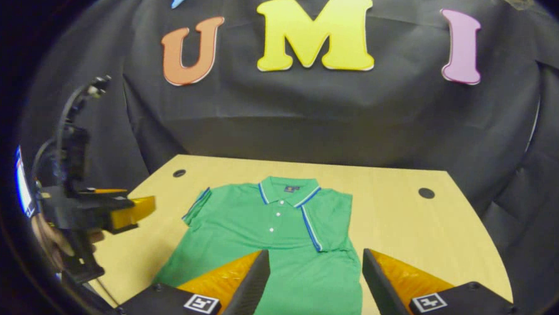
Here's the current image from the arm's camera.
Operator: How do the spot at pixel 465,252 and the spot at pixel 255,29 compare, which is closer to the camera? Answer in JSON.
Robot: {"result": "spot at pixel 465,252"}
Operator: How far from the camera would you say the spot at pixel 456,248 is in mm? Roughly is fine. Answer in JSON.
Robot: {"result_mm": 271}
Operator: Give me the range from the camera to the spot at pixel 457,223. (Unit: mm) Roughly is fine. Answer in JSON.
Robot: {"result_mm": 336}
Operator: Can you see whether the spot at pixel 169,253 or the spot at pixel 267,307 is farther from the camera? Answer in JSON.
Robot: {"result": "spot at pixel 169,253"}
